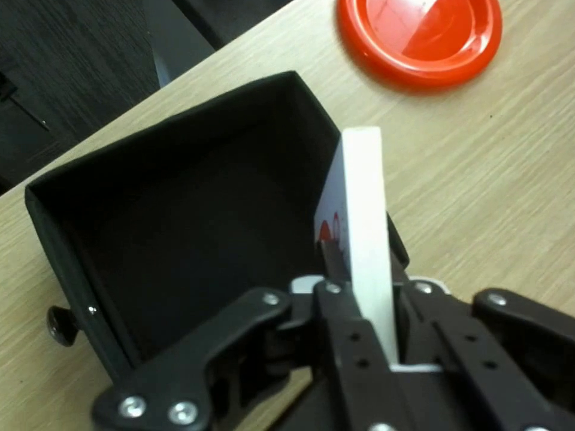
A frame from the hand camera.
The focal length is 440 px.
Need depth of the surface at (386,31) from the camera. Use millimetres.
I'd say 346 mm.

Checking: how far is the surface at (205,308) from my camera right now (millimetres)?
I'd say 285 mm.

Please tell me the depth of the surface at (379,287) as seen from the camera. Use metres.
Maybe 0.136 m.

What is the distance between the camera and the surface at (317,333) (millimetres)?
I'd estimate 114 mm.

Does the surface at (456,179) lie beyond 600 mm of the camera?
No

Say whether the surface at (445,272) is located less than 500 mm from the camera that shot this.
Yes

